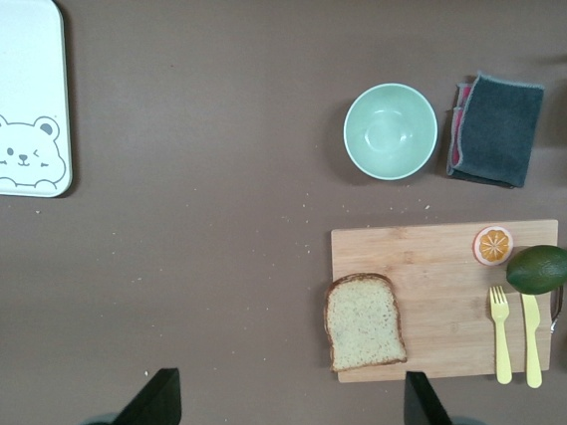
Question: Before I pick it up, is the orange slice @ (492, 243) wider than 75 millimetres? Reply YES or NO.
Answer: NO

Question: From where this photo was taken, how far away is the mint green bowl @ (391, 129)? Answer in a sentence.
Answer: The mint green bowl @ (391, 129) lies at roughly 52.5 centimetres from the camera.

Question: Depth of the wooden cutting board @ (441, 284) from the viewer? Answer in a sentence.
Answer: The distance between the lens and the wooden cutting board @ (441, 284) is 56.6 centimetres.

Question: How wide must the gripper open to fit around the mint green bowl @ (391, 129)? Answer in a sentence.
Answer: For the mint green bowl @ (391, 129), the width is 11.8 centimetres.

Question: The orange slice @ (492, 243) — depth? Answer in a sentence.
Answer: Along the camera's viewing axis, the orange slice @ (492, 243) is 55.1 centimetres out.

